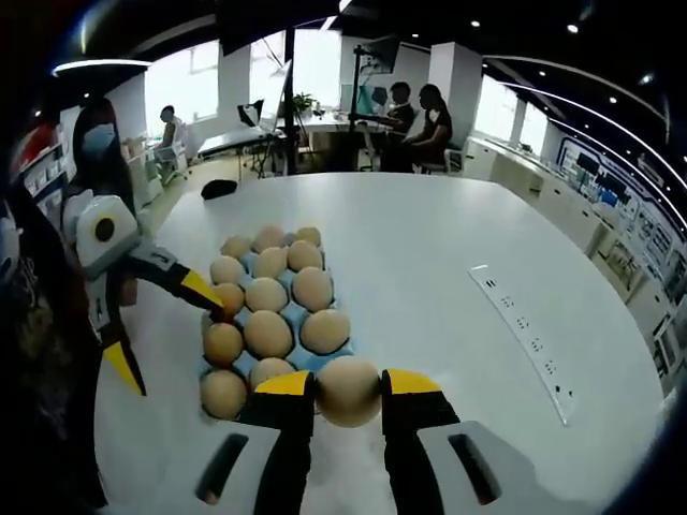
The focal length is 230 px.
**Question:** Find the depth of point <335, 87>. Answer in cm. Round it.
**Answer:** 328 cm or so.

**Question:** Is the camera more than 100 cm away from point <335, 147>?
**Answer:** yes

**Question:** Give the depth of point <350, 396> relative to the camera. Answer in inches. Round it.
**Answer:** Estimated at 4 in.

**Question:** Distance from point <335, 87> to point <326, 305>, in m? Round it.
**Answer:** About 4.58 m, straight-line.

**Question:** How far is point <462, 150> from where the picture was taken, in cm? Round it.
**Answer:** Somewhere near 172 cm.

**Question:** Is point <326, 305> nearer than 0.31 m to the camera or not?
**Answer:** yes

